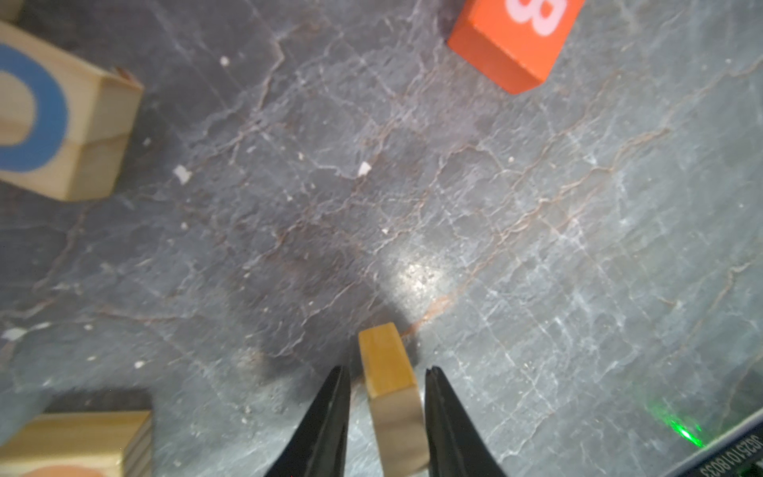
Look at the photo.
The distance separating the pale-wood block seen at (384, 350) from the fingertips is 0.015 meters.
